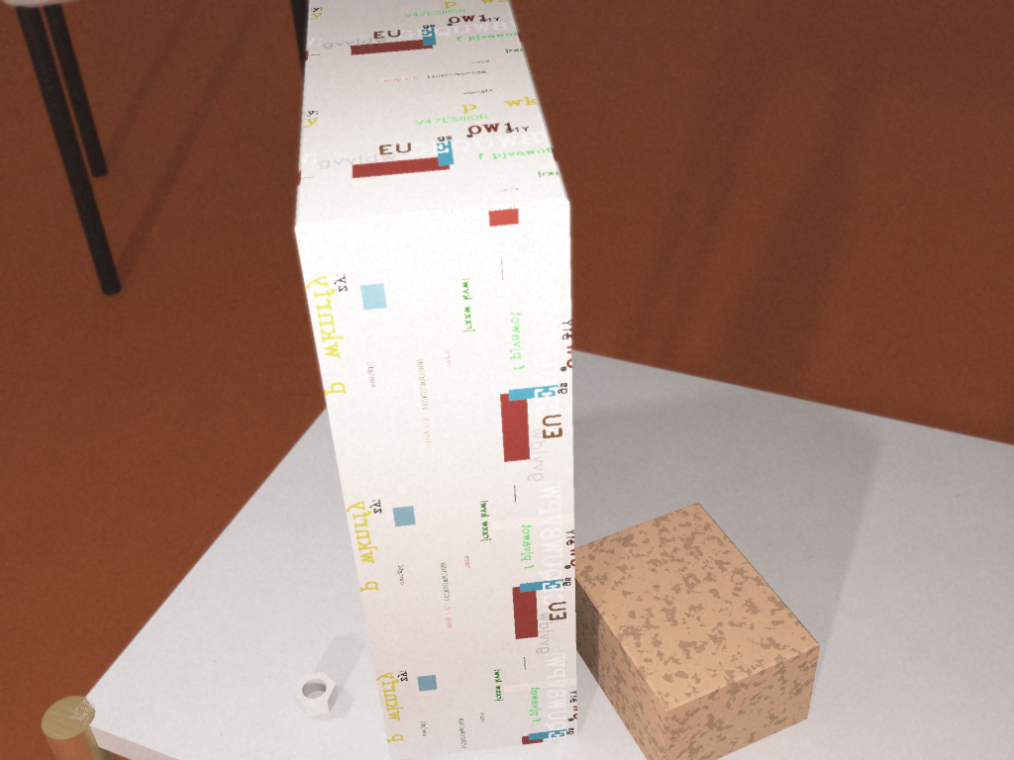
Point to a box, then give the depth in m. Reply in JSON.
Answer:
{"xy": [689, 638], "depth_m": 0.385}

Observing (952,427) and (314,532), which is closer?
(314,532)

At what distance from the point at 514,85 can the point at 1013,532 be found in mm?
279

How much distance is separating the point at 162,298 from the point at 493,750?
145.2cm

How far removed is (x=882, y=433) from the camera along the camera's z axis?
51.7cm

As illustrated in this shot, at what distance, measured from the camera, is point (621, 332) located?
1628 mm

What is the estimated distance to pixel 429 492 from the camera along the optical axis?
0.327 m

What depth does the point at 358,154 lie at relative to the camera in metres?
0.298

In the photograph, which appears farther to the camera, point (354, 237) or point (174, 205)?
point (174, 205)

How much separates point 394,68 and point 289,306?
1.406 m

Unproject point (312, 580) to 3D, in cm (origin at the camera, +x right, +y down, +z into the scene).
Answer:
(-7.5, 7.7, 46.6)

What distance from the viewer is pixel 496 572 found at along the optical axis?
0.349 metres

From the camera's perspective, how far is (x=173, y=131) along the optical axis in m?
2.169

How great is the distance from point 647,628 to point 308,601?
139 millimetres

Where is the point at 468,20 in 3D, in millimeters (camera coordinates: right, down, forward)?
(-11, -108, 362)

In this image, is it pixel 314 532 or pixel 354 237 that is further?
pixel 314 532

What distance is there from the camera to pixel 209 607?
45.7 cm

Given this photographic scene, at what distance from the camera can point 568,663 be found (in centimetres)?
37.9
